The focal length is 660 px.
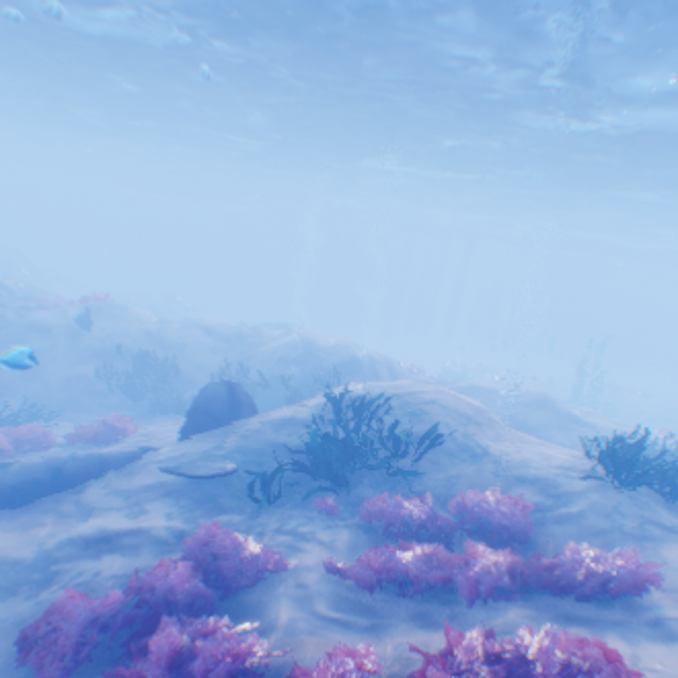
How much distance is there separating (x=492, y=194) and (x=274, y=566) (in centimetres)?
4332

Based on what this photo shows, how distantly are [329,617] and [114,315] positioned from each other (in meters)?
19.3

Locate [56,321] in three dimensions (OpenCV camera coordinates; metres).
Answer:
(-10.04, -0.39, 24.47)

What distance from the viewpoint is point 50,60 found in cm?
3125

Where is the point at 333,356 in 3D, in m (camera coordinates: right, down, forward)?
(-0.12, 0.76, 22.45)

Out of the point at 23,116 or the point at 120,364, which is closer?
the point at 120,364

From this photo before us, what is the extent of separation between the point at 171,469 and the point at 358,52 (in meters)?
17.1

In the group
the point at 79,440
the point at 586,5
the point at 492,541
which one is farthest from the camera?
the point at 586,5

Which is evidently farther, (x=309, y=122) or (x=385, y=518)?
(x=309, y=122)

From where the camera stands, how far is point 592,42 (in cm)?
1952

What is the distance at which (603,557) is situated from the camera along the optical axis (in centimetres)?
835

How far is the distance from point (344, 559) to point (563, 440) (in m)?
13.0

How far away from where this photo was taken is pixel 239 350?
2419 cm

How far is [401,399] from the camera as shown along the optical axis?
44.1 feet

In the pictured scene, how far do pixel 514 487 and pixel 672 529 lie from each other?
265 cm

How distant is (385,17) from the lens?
66.7 ft

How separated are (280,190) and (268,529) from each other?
57455 mm

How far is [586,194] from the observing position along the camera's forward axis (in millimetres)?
42476

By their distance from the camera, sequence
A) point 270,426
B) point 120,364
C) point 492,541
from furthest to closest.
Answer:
point 120,364, point 270,426, point 492,541

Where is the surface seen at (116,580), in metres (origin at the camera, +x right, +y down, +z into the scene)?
(-3.11, 3.42, 8.97)

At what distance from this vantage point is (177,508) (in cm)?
1059

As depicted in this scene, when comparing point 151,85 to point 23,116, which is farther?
point 23,116

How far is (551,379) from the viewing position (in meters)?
52.3
